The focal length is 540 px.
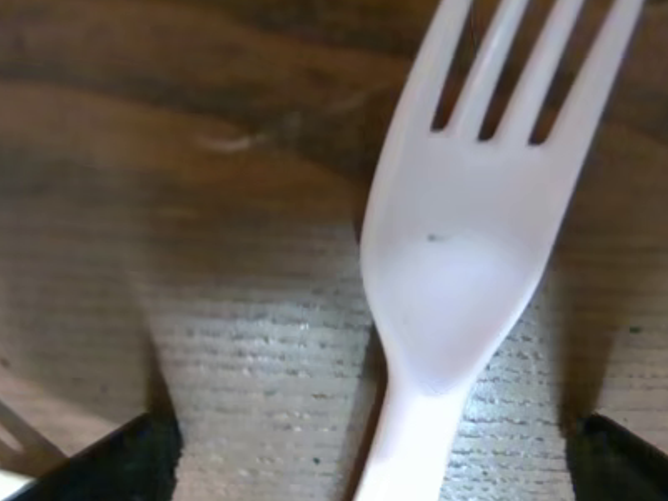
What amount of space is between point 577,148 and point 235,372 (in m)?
0.062

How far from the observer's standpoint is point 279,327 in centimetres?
8.6

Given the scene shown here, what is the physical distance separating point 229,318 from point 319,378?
1.8 cm

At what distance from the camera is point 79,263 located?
81 millimetres

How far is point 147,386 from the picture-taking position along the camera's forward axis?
0.093 metres

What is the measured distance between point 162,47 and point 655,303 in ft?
0.261

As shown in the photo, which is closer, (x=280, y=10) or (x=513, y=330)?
(x=280, y=10)

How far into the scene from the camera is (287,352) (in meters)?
0.088

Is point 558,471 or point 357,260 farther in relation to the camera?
point 558,471

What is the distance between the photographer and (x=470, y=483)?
0.341 feet

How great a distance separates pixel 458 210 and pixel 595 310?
1.26 inches

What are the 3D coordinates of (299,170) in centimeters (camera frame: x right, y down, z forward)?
(-0.5, -1.1, 7.2)

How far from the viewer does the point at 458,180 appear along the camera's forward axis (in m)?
0.068

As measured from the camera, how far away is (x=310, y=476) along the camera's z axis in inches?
4.09

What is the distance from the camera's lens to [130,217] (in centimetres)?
7.7

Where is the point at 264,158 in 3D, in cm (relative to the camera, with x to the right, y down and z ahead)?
(-0.9, -1.2, 7.2)

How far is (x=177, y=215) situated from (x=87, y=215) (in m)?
0.012

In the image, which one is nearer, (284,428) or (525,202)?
(525,202)

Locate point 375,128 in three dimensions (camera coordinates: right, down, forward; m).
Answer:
(0.005, -0.016, 0.069)

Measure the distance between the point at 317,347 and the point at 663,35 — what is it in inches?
2.53

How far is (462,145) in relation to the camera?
66 millimetres
